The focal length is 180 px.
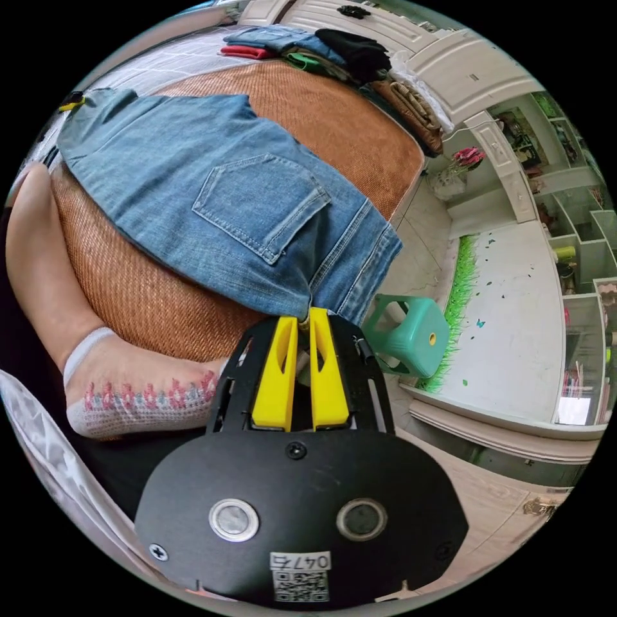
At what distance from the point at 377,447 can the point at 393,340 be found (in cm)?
69.3

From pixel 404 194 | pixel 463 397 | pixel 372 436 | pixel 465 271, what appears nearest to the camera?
pixel 372 436

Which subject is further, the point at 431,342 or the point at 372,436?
the point at 431,342

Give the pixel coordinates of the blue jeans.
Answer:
(193,186)

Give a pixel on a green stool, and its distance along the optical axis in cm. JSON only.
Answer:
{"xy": [405, 337], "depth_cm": 63.2}

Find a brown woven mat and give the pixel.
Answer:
[142, 302]

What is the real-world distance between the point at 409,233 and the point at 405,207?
210mm

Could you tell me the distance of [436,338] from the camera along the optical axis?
684 mm

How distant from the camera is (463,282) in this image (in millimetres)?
1024

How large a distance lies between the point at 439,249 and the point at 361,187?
1.411 metres

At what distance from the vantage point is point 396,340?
0.656 m

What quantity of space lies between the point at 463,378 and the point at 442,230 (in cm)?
129.8

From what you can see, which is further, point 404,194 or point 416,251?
point 416,251

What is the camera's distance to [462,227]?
1238mm

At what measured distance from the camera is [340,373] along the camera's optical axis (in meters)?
0.077

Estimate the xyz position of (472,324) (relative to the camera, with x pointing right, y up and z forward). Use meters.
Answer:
(0.958, -0.056, 0.831)

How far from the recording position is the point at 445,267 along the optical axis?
1.225m

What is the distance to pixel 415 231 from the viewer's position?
1117 mm

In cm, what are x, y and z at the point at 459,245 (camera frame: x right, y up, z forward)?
(128.1, 59.7, 119.1)

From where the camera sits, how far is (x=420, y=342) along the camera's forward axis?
0.634 m
